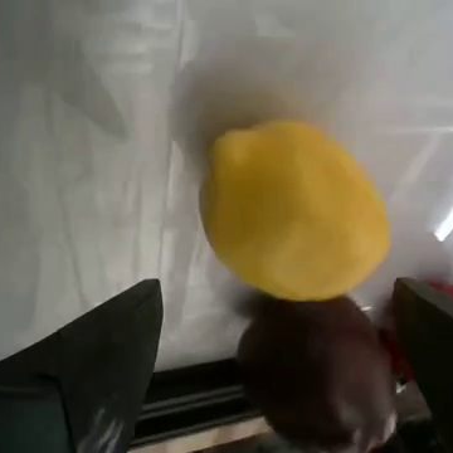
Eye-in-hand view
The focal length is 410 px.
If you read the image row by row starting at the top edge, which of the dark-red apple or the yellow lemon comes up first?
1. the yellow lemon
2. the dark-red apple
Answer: 1
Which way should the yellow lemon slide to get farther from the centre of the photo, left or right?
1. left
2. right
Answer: 2
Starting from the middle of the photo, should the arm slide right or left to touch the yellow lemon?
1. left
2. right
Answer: 2
